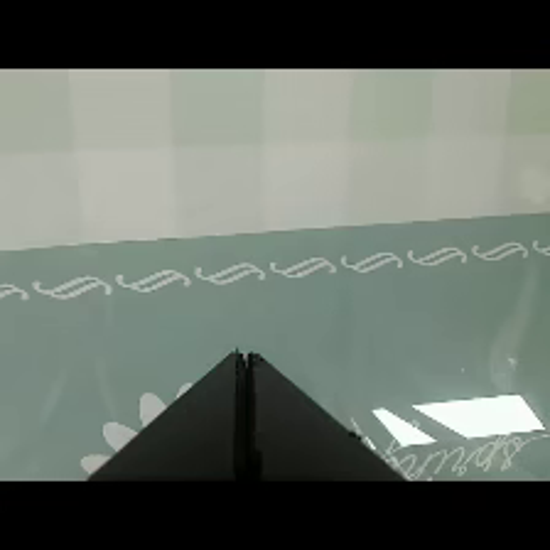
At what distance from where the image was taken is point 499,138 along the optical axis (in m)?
0.282

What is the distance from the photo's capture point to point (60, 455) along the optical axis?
279 millimetres

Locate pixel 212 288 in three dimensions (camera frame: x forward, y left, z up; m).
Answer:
(0.272, 0.020, -0.002)

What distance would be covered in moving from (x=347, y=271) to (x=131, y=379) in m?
0.115

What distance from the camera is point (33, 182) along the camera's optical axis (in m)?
0.241

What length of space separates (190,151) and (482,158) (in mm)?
140

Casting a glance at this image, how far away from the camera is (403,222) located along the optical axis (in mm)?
284

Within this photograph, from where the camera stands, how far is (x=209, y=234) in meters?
0.265

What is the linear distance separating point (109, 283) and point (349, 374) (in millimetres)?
129

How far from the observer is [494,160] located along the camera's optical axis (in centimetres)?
28.5

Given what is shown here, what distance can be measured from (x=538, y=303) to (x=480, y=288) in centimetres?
3.8

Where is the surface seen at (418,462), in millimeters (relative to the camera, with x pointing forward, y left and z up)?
(330, -91, -100)

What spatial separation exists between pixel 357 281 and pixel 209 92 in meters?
0.113

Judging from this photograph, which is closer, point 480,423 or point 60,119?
point 60,119

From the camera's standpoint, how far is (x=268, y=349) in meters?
0.288

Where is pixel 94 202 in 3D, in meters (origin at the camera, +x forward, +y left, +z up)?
(0.249, 0.068, 0.035)

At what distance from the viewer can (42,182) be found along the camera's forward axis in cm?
24.2

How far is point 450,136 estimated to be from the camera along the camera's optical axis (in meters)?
0.276

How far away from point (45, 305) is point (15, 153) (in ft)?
0.215
